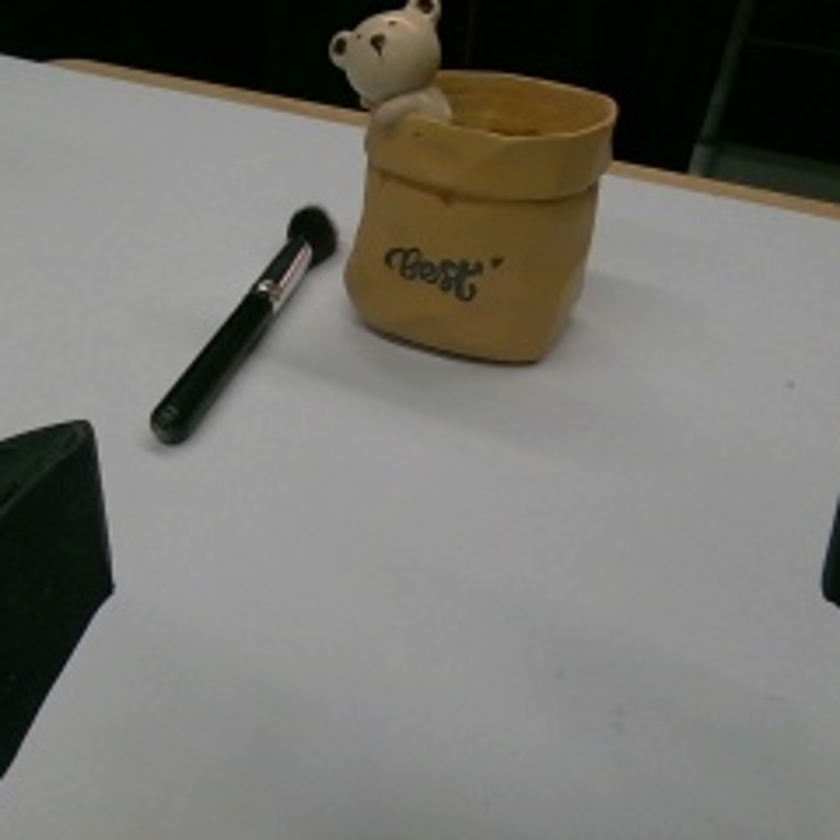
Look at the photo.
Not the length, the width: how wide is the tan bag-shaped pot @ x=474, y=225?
About 7.2 centimeters.
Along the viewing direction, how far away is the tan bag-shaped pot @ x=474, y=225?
That's 22.7 centimeters.
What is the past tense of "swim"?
Swam
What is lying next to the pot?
A makeup brush is lying on the table next to the pot.
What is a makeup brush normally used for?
Applying makeup
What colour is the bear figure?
Cream white
